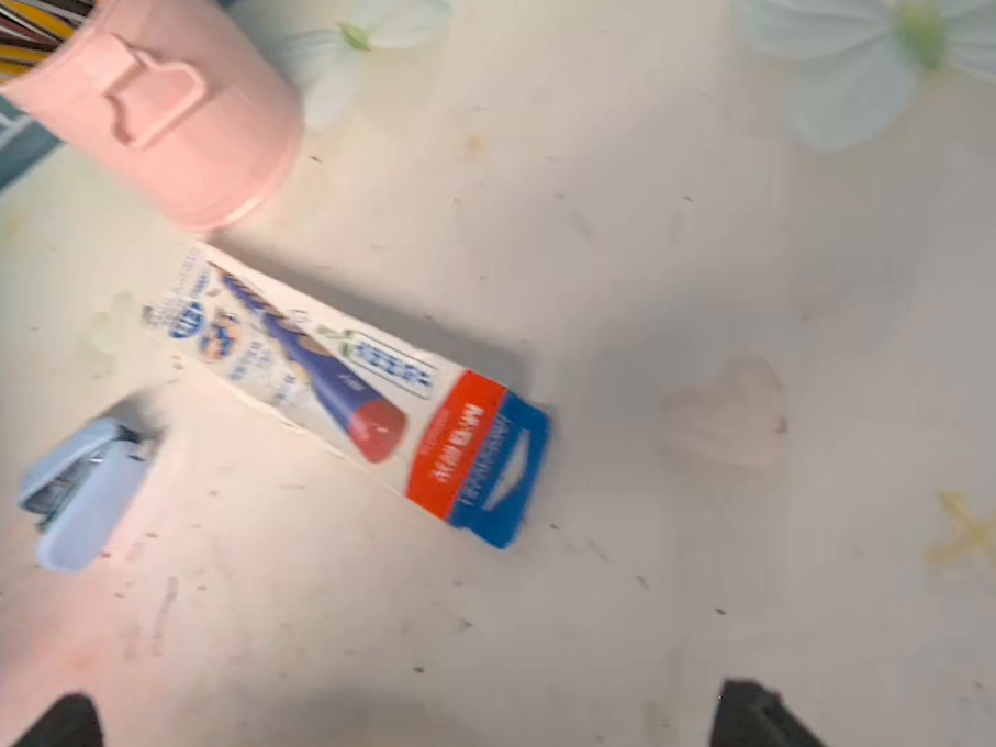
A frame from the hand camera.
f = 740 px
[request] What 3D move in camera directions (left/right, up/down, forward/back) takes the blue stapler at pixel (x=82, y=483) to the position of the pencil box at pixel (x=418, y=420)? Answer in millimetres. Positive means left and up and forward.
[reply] [-143, 33, -52]
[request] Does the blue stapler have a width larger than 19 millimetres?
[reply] yes
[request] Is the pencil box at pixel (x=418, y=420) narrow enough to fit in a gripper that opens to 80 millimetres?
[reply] yes
